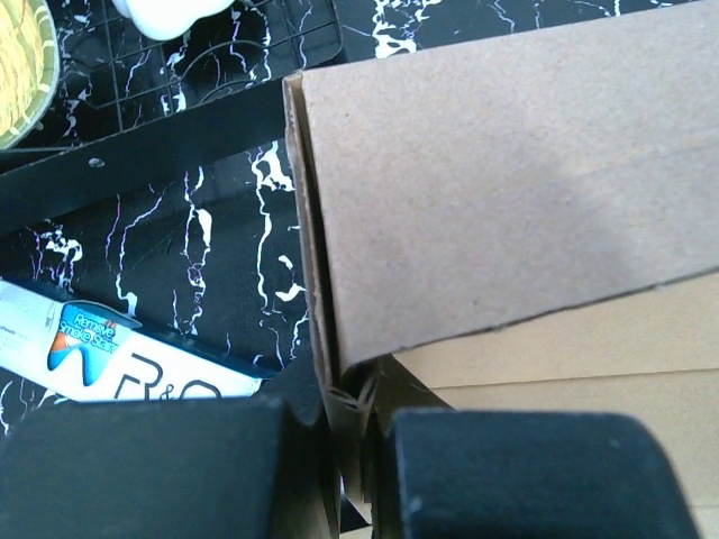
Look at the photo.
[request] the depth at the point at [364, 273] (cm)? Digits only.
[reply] 7.6
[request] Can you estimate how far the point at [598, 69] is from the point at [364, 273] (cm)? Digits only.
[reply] 7.0
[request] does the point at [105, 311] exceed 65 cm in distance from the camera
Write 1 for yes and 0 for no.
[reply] 0
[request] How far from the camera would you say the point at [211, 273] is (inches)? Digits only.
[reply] 11.1
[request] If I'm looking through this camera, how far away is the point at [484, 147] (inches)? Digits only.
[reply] 3.4
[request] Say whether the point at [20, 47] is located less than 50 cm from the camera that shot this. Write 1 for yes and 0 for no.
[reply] 1
